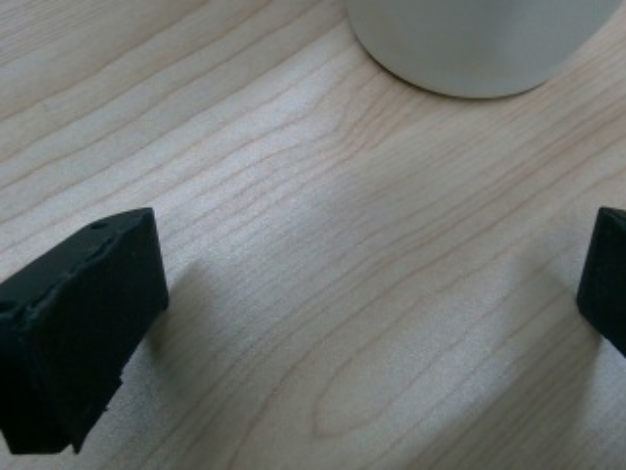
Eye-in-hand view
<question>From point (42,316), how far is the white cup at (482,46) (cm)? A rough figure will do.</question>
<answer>That's roughly 10 centimetres.</answer>
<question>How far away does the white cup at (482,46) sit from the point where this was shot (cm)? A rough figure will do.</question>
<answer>It's about 10 centimetres away.</answer>
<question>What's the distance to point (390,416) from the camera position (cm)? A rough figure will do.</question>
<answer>I'd estimate 9 centimetres.</answer>
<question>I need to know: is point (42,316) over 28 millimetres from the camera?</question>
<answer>Yes</answer>
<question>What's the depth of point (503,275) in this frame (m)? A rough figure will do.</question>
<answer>Approximately 0.10 metres.</answer>
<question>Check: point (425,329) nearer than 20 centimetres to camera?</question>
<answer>Yes</answer>
